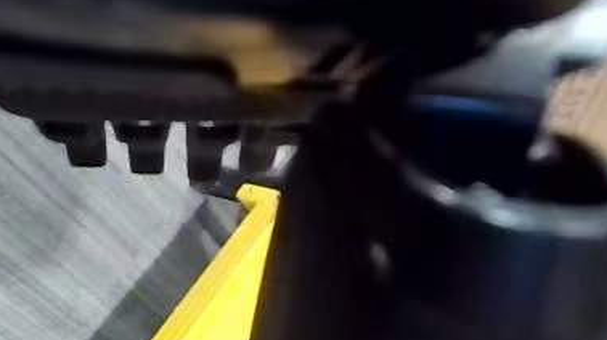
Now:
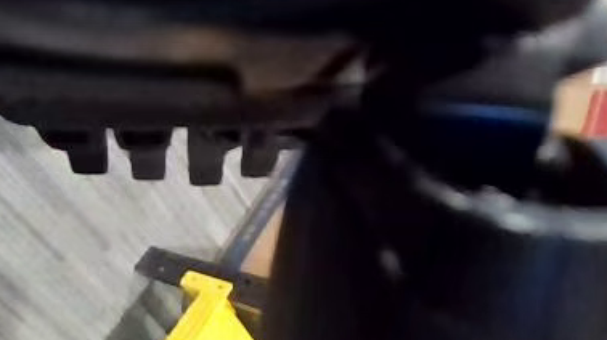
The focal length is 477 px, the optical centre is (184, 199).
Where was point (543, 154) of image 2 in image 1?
on the gripper
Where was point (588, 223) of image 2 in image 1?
on the gripper
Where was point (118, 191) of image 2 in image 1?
hidden
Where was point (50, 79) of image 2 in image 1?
on the gripper
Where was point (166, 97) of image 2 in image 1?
on the gripper
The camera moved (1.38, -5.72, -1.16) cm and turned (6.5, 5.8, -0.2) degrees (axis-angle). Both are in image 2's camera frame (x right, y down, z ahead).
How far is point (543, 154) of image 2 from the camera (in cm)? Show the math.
In image 1: it moves with the camera, so can't triangulate
Depth by eye: about 5.2 cm
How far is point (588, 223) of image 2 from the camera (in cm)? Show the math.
In image 1: it moves with the camera, so can't triangulate
Depth by eye: about 4.1 cm
